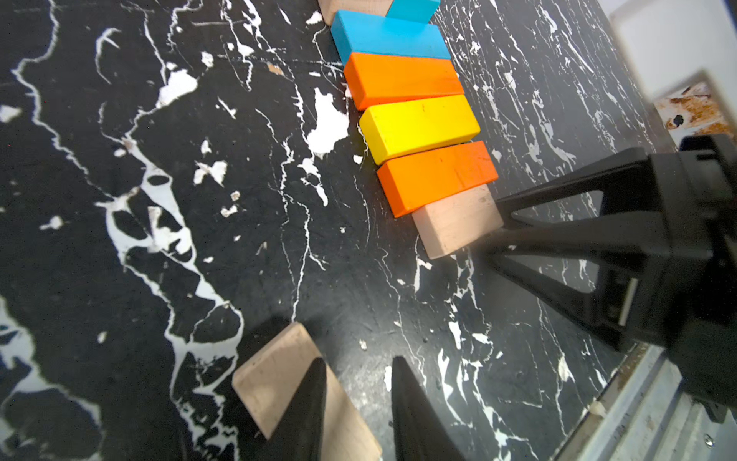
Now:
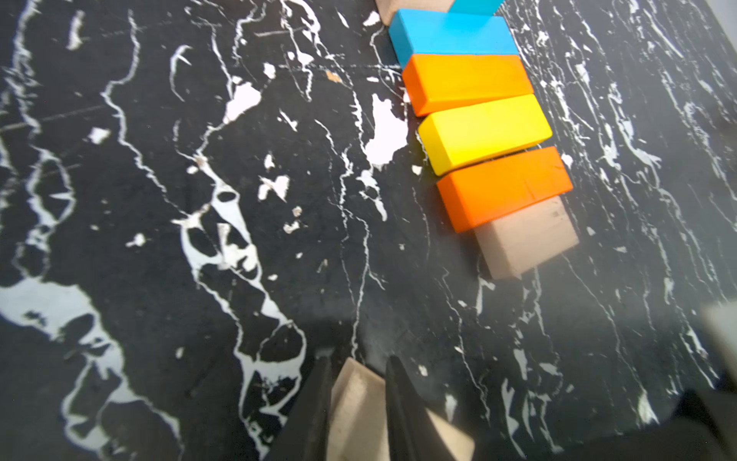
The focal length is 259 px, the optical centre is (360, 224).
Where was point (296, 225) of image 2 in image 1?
[234, 209]
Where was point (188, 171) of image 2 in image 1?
[115, 153]
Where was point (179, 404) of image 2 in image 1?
[101, 390]
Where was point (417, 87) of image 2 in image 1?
[356, 82]
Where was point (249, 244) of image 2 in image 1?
[182, 227]
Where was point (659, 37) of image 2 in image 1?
[574, 54]
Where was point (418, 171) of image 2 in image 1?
[359, 160]
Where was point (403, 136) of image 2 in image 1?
[344, 128]
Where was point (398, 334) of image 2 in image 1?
[338, 312]
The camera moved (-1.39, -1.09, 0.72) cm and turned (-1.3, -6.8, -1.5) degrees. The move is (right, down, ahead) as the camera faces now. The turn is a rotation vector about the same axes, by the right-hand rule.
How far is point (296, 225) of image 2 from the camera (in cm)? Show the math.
In image 1: (234, 209)
Lens distortion: small
With the camera's turn undone = (234, 209) rotated by (1.3, 6.8, 1.5) degrees = (270, 201)
Disparity in x = 270 - 296 = -26 px
Pixels from centre = 270 - 360 = -90 px
Depth = (focal length × move right - pixels from centre × move ahead) / disparity = (259 × (-1.39) - (-90) × 0.72) / (-26) = (-360.01 - (-64.8)) / (-26) = -295.21 / (-26) = 11.4 cm
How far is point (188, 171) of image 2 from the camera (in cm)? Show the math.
In image 1: (115, 153)
Lens distortion: small
With the camera's turn undone = (115, 153) rotated by (1.3, 6.8, 1.5) degrees = (168, 148)
Disparity in y = 148 - 171 = -23 px
Pixels from centre = 148 - 224 = -76 px
Depth = (focal length × move down - pixels from centre × move ahead) / disparity = (259 × (-1.09) - (-76) × 0.72) / (-23) = (-282.31 - (-54.72)) / (-23) = -227.59 / (-23) = 9.9 cm
